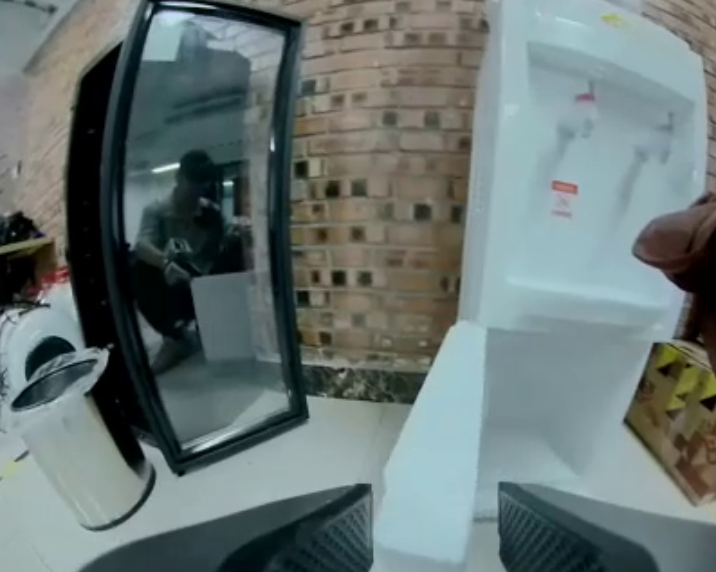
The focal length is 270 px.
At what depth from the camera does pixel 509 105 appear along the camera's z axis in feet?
0.823

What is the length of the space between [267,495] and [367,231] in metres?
0.675

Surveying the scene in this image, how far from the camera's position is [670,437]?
316 millimetres

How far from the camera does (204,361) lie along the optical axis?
1.952 feet

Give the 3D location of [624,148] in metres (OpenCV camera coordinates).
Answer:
(0.310, -0.200, 0.233)

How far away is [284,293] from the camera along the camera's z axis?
25.96 inches

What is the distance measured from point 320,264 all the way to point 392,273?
0.683 feet

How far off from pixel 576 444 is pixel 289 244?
2.383 ft

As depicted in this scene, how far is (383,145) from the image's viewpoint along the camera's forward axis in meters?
0.698

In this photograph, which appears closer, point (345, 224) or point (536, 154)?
point (536, 154)

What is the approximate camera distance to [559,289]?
0.820 feet

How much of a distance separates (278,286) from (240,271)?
0.090m

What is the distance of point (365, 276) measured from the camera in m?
0.770

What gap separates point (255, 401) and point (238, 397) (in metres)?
0.044

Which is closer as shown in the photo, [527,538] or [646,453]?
[527,538]

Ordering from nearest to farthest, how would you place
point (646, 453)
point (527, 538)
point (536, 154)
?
point (527, 538), point (536, 154), point (646, 453)

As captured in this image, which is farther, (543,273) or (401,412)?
(401,412)

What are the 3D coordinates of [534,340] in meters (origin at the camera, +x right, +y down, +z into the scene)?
(0.234, 0.065, 0.308)

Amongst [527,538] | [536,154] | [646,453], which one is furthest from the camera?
[646,453]

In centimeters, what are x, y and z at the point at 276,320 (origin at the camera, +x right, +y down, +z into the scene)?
(-19.8, 7.8, 67.5)

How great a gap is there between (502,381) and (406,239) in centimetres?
47.0

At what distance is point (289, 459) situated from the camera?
58.7cm

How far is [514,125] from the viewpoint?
0.254 meters
